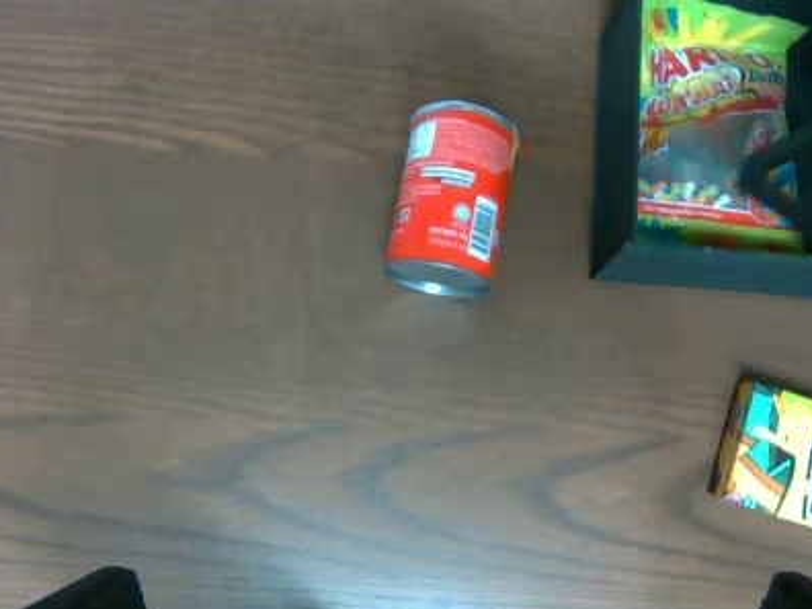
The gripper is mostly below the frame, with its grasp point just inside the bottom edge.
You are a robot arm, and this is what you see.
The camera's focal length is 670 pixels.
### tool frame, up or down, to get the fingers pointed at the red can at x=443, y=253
down

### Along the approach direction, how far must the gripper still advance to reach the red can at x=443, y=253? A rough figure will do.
30 centimeters

